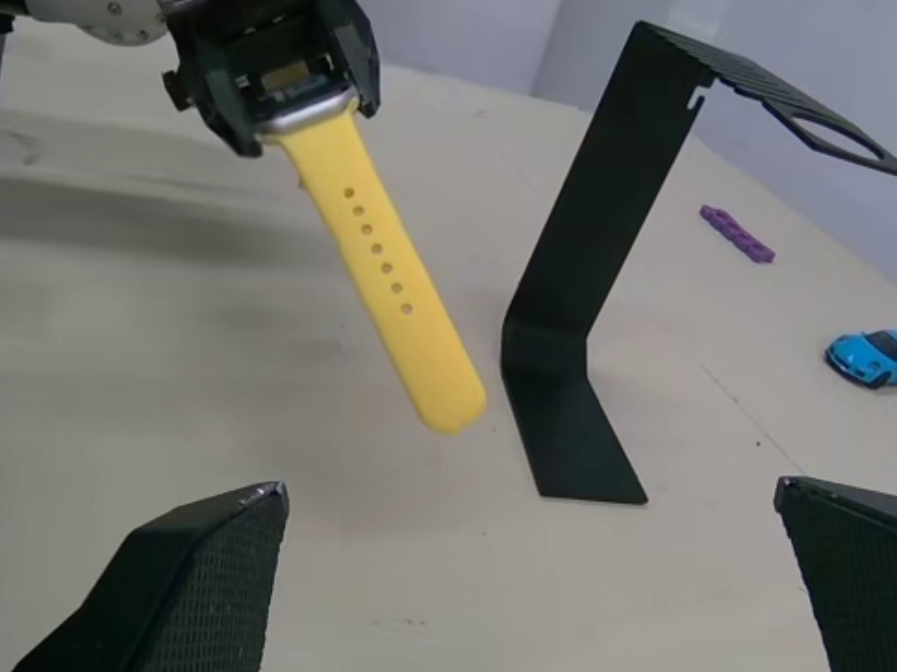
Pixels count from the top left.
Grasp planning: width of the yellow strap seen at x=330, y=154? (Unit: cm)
Close to 2.0 centimetres.
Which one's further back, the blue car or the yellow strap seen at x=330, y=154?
The blue car is more distant.
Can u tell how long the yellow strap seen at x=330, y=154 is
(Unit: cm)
I make the yellow strap seen at x=330, y=154 about 10.2 centimetres.
